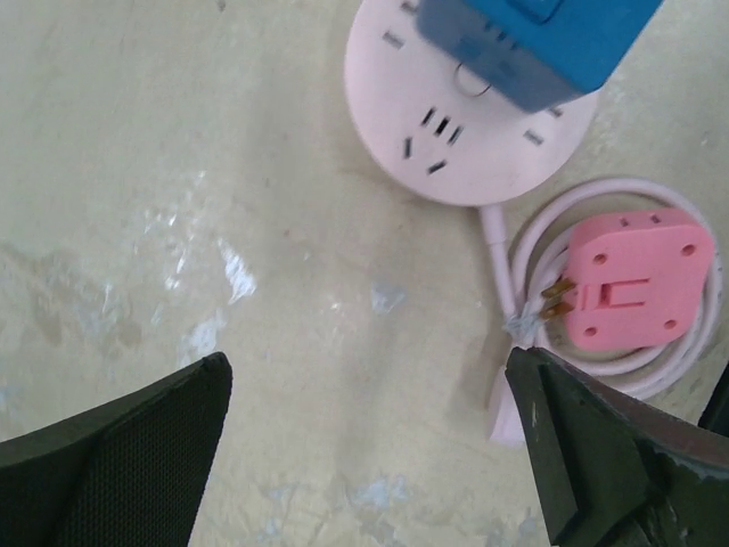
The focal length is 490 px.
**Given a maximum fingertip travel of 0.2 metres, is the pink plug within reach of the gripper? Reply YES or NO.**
YES

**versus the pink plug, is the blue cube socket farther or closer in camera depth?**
closer

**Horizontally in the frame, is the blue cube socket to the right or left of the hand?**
right

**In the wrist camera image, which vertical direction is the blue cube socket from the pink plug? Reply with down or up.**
up

